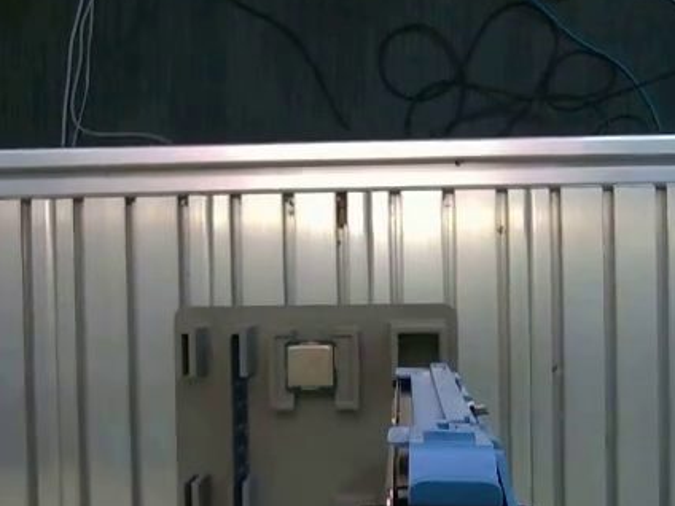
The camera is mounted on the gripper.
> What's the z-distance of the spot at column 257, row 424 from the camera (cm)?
around 46.7 centimeters
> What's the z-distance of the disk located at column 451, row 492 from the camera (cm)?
around 11.4 centimeters
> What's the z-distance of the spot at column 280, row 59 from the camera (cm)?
around 135.4 centimeters
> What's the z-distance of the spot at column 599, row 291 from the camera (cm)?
around 45.4 centimeters
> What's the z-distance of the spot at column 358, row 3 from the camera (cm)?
around 134.3 centimeters
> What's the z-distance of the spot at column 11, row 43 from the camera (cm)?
around 142.8 centimeters
